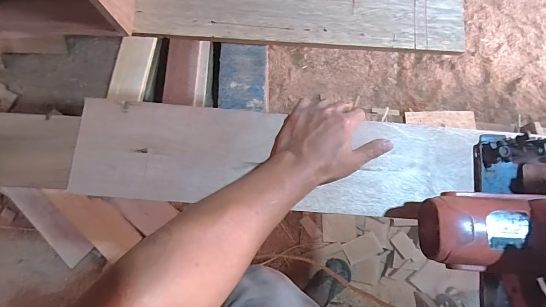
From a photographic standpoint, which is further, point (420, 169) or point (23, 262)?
point (23, 262)

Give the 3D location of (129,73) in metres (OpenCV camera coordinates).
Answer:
(-0.460, -0.258, 1.069)

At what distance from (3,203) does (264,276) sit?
949mm

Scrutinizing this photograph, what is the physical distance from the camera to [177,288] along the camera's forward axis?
24.4 centimetres

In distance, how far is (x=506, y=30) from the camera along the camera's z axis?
128.3 cm

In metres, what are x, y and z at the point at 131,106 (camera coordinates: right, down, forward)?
(-0.195, -0.065, 0.459)

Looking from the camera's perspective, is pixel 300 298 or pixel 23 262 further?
pixel 23 262

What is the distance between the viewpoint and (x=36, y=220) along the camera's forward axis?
3.678ft

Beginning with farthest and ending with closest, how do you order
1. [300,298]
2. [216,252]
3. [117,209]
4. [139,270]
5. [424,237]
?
[117,209]
[300,298]
[424,237]
[216,252]
[139,270]

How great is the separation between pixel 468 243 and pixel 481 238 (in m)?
0.015

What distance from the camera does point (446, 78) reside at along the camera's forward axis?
125.9 centimetres

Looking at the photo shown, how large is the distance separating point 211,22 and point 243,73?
0.322ft

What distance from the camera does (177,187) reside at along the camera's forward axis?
17.58 inches

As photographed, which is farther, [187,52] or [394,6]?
[187,52]

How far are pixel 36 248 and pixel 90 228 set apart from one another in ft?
0.629

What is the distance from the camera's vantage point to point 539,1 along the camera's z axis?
131.4cm

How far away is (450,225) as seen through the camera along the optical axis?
0.349m

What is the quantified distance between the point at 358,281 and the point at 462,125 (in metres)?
0.640

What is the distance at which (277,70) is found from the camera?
4.190 feet

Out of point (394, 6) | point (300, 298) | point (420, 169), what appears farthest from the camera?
point (300, 298)

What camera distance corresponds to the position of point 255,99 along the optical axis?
0.533 meters

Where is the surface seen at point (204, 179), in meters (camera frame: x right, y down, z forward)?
(-0.093, 0.036, 0.449)

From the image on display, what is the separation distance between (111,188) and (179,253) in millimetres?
225
